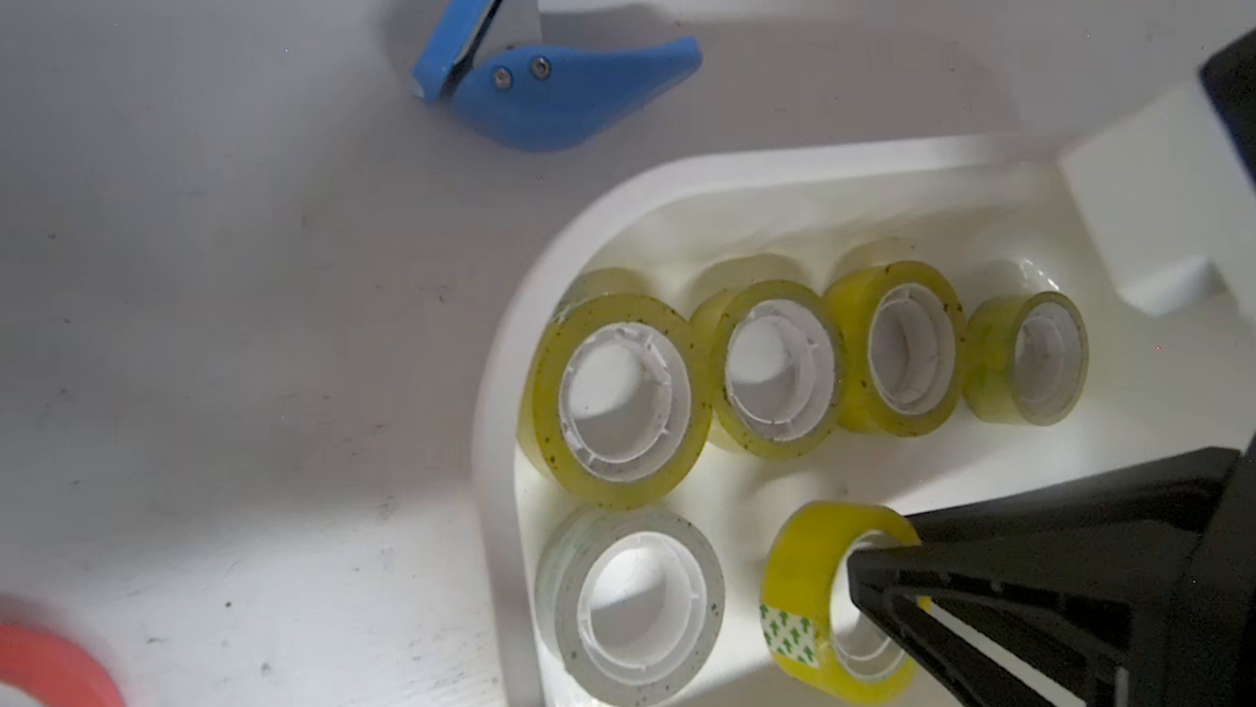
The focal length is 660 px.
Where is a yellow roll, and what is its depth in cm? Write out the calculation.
Position in the image: (895, 308)
Edge pixels: (889, 265), (909, 436)
Size in the image = sqrt((909 - 889)^2 + (436 - 265)^2) = 172 px
Real size: about 4.5 cm
Distance from the camera = focal length * real size / size in the image = 660 * 4.5 / 172 = 17.3 cm
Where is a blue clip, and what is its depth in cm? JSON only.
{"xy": [531, 92], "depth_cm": 14.3}
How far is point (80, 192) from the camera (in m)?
0.128
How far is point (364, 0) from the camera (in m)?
0.147
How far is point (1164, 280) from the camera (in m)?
0.098
